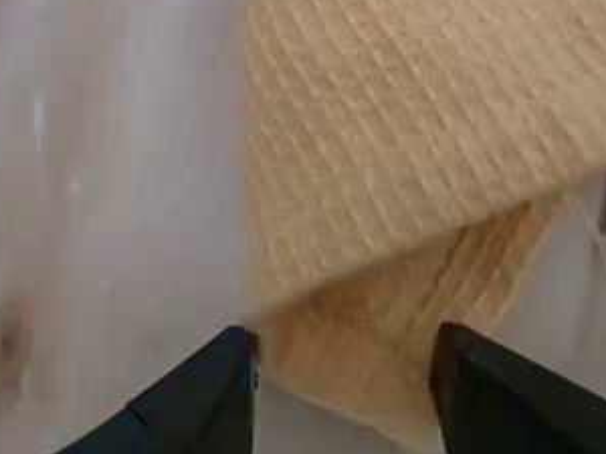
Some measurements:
Query: Point (205, 438) is it farther from camera than point (132, 285)?
Result: No.
Query: Are the camera and point (160, 331) separated by more than 30 cm?
Result: No.
Query: Let me check the distance from point (205, 438) to point (328, 436). In centimetres, please.
Result: 5.2
